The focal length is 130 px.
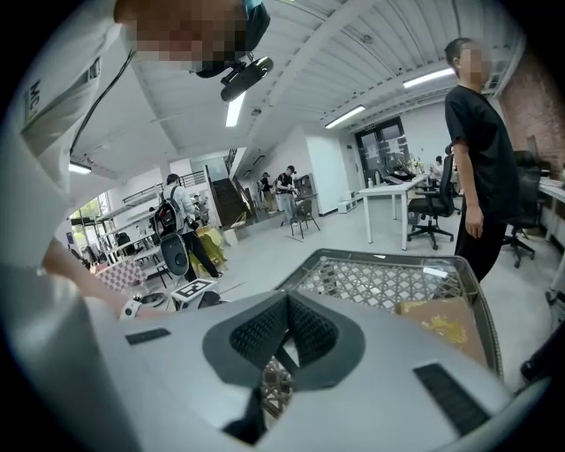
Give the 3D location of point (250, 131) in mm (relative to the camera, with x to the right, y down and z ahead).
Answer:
(-1008, -2519, 3138)

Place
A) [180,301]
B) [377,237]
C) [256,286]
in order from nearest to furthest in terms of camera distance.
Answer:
[180,301] → [256,286] → [377,237]

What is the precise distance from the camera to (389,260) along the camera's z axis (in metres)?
0.411

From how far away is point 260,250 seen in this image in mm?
2640

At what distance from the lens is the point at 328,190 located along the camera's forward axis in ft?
12.740

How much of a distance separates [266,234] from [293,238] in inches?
42.22

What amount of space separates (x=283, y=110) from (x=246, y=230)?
11.002 ft

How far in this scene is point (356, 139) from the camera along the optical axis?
14.661ft

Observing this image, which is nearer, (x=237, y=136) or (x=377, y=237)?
(x=377, y=237)

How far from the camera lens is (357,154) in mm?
4616

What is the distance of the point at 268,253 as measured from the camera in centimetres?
236.9

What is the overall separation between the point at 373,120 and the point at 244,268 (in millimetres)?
5486

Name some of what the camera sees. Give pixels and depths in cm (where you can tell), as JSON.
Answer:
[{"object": "table", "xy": [398, 259], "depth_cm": 39.8}, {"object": "book", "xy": [445, 322]}]

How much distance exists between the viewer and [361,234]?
2.100 metres

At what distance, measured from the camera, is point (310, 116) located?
3084mm

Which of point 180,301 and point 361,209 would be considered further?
point 361,209

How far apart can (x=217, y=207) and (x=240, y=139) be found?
9.839ft

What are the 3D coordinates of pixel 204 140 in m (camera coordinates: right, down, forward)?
(-2.206, -2.225, 2.868)
